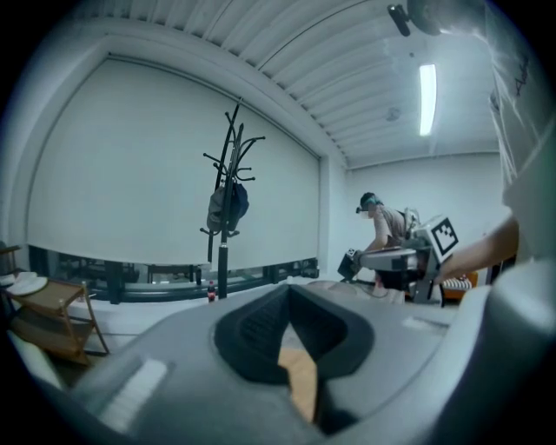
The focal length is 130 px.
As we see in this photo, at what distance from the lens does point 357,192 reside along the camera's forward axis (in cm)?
276.5

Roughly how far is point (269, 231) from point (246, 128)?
1216 millimetres

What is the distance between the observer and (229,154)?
3.773 feet

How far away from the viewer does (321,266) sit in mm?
2088

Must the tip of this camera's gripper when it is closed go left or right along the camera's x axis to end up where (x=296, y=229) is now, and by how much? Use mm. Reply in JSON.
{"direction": "right", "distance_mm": 168}

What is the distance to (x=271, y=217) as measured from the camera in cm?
150.2

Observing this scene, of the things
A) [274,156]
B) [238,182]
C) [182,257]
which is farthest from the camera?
[274,156]

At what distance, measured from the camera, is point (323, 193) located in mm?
2250

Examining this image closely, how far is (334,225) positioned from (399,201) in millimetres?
1543

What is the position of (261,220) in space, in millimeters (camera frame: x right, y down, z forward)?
(-239, 0, 1408)

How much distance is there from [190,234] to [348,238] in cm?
292.5

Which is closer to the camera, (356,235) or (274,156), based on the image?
(274,156)

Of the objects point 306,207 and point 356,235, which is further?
point 356,235

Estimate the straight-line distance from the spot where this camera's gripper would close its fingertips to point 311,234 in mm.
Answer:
2009

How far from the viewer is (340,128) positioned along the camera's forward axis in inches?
74.20

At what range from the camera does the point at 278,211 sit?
1.586 metres

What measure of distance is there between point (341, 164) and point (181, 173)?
2.913 metres

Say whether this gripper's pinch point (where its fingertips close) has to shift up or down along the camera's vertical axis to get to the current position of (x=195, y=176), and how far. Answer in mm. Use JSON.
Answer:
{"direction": "up", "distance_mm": 413}

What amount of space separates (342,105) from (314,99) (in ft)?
1.349

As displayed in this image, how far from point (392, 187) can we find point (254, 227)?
2843 millimetres

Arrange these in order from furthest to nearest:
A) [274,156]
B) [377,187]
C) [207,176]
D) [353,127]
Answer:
[377,187] > [353,127] > [274,156] > [207,176]

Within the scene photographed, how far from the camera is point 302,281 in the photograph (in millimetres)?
1718

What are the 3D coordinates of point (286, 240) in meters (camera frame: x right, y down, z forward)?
(0.029, 0.255, 1.661)

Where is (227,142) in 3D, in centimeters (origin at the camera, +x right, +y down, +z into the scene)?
(-55.5, -76.6, 111.5)

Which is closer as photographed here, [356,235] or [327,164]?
[327,164]

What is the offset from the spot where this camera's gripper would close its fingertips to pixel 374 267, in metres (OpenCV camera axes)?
(0.156, 0.031, 0.092)

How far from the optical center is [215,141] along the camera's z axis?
3.425 ft
